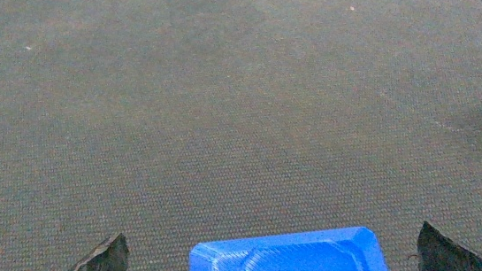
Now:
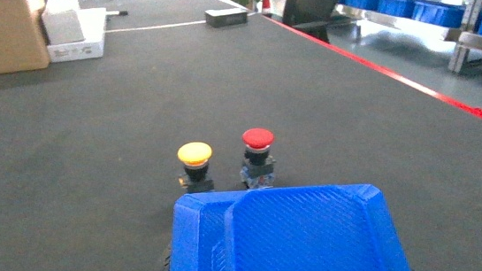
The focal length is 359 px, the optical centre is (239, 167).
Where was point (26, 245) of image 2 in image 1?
[226, 133]
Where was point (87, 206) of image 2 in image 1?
[321, 79]
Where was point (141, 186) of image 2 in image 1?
[414, 56]
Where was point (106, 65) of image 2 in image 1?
out of view
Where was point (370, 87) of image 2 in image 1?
out of view
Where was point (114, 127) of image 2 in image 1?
out of view
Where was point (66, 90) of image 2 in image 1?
out of view
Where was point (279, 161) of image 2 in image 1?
out of view
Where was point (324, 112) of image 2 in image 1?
out of view
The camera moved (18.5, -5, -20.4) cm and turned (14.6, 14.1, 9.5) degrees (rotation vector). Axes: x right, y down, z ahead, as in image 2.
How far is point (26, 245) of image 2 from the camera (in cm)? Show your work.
Same point in image 1: (226, 133)
Lens distortion: small
With the camera's turn undone = (226, 133) rotated by (-14.6, -14.1, -9.5) degrees = (136, 236)
Disparity in x = 136 - 26 = 110 px
Pixels from centre = 136 - 239 = -103 px
Depth = (focal length * move right - pixels from centre * move ahead) / disparity = (359 * 18.5 - (-103) * (-20.4)) / 110 = (6641.5 - 2101.2) / 110 = 4540.3 / 110 = 41.3 cm
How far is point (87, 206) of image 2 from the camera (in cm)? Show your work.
Same point in image 1: (321, 79)
Lens distortion: small
With the camera's turn undone = (321, 79) rotated by (-14.6, -14.1, -9.5) degrees = (223, 169)
Disparity in x = 223 - 87 = 136 px
Pixels from centre = 223 - 239 = -16 px
Depth = (focal length * move right - pixels from centre * move ahead) / disparity = (359 * 18.5 - (-16) * (-20.4)) / 136 = (6641.5 - 326.4) / 136 = 6315.1 / 136 = 46.4 cm
